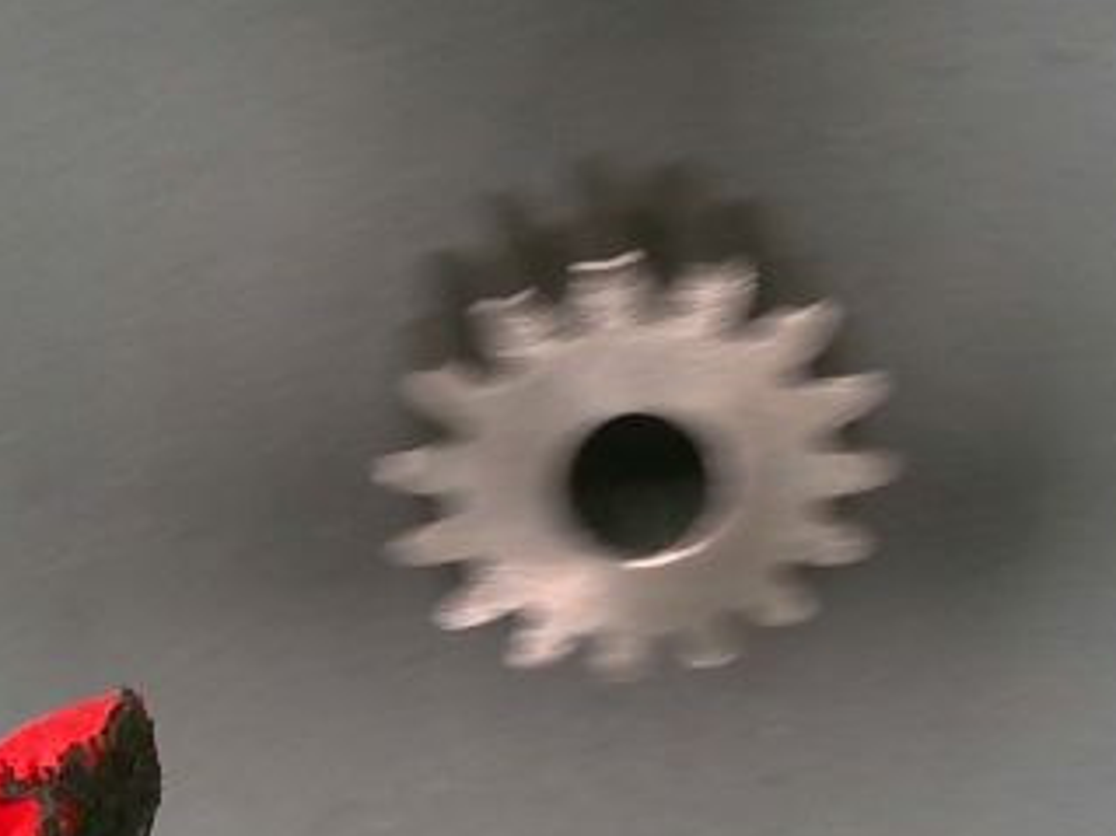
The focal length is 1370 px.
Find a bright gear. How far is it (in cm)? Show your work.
Location: (634, 466)
Opposite edges: (417, 494), (843, 436)
Apparent size = sqrt((843 - 417)**2 + (494 - 436)**2) = 430 px
Physical size ~ 3.6 cm
Depth = focal length * physical size / apparent size = 1370 * 3.6 / 430 = 11.5 cm
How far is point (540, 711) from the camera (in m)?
0.156
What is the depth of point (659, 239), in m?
0.128
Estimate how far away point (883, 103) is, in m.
0.123
